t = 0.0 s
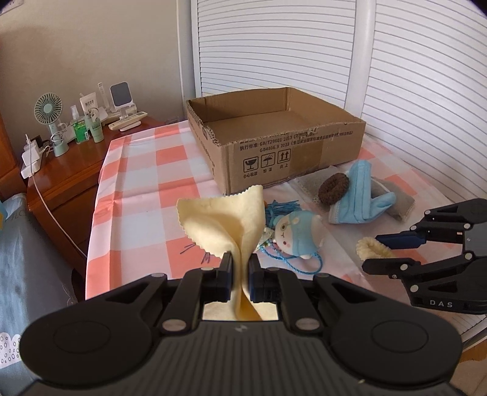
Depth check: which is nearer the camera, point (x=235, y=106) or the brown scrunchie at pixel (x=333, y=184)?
The brown scrunchie at pixel (x=333, y=184), I think.
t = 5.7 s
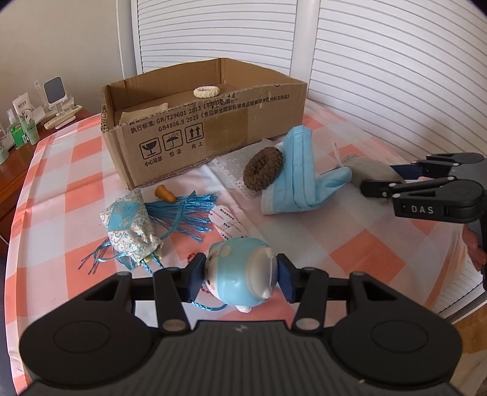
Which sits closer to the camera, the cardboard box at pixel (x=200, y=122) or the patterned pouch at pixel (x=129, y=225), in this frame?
The patterned pouch, I think.
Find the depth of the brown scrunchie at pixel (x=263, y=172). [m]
0.203 meters from the camera.
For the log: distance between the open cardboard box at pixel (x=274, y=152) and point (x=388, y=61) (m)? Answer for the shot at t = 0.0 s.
That's roughly 0.411 meters.
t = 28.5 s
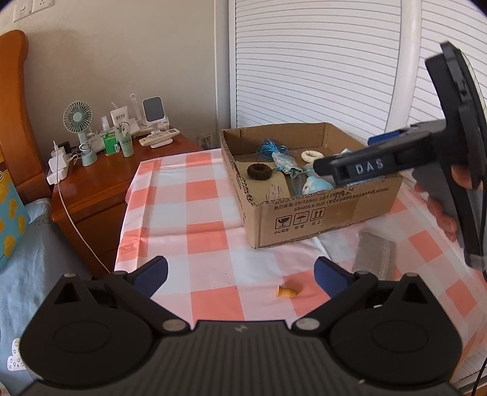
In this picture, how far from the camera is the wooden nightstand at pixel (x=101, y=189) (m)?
It's about 0.509 meters away.
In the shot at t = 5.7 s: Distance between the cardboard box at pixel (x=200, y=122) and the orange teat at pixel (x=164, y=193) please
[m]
Around 0.082 meters.
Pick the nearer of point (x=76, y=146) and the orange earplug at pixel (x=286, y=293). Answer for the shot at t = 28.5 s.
Closer: the orange earplug at pixel (x=286, y=293)
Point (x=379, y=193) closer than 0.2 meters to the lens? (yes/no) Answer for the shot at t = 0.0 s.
No
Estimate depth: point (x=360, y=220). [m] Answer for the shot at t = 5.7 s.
Depth: 0.209 meters.
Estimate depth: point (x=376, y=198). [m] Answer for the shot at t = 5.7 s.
Its depth is about 0.230 meters.
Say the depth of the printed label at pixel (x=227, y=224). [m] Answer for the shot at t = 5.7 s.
I'd estimate 0.204 meters.
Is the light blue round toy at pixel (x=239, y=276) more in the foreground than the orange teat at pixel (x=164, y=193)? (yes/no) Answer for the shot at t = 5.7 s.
Yes
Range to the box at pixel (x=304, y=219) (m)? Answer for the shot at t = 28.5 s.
I'd estimate 0.280 meters.
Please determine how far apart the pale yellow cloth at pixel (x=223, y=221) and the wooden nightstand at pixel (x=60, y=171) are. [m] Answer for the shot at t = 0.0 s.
Just about 0.584 meters.
